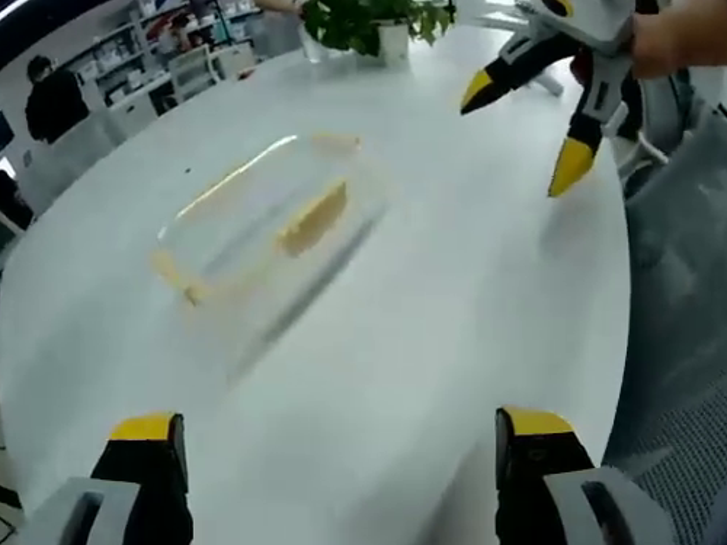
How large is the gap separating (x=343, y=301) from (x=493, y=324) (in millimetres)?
113

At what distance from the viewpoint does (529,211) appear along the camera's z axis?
27.3cm

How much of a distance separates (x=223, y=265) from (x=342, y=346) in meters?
0.15

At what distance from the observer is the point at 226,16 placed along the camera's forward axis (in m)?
2.74

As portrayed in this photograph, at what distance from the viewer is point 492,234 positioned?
0.26 metres

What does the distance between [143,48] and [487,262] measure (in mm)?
4938

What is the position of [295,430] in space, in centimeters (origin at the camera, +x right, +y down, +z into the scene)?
(-4.1, 10.0, 17.4)

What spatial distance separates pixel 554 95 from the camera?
49.2 centimetres

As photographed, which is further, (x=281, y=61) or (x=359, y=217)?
(x=281, y=61)

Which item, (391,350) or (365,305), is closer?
(391,350)

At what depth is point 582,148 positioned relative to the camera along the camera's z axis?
16.2 centimetres

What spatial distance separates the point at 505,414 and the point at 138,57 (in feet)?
16.39

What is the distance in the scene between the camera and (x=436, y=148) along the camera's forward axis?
360 millimetres

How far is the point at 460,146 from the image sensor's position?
36.1 cm

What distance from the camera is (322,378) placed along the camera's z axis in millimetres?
196

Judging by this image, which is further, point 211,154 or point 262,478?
point 211,154

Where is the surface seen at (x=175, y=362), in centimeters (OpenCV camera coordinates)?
(-15.2, 7.4, 21.1)

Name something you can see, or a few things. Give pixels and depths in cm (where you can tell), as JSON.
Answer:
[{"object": "clear container", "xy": [268, 220]}, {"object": "wide white desk", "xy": [450, 343], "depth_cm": 20.1}, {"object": "potted plant", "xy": [370, 10], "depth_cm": 51.2}, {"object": "mesh chair", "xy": [710, 356]}]
